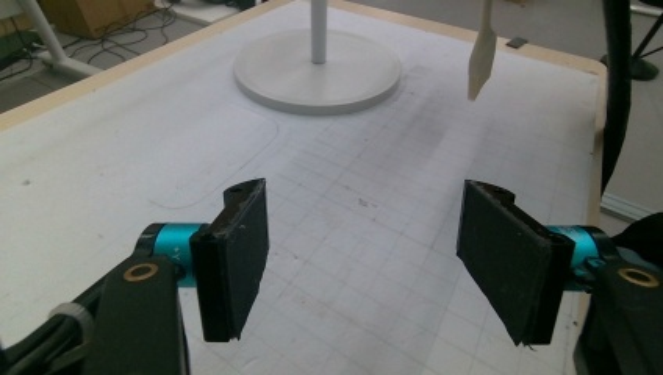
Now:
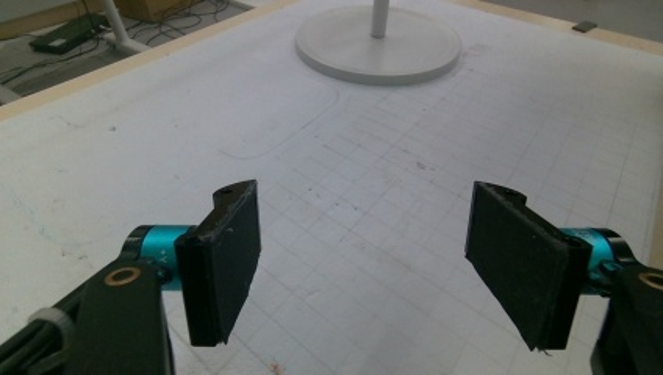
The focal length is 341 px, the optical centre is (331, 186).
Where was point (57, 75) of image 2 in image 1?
out of view
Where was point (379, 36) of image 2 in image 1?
[319, 62]
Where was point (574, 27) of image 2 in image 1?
[508, 43]
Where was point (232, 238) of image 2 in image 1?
on the gripper
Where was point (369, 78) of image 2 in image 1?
[310, 109]
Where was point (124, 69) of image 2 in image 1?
[42, 110]
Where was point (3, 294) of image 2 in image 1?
out of view
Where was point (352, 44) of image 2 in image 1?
[292, 72]
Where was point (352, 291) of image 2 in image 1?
[292, 354]
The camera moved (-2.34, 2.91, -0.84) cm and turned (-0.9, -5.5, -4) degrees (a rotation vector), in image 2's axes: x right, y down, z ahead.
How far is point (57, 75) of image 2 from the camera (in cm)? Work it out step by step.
In image 1: out of view, so can't triangulate
Depth by eye ≈ 158.4 cm
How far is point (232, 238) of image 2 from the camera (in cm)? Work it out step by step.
In image 1: it moves with the camera, so can't triangulate
Depth by eye ≈ 8.2 cm
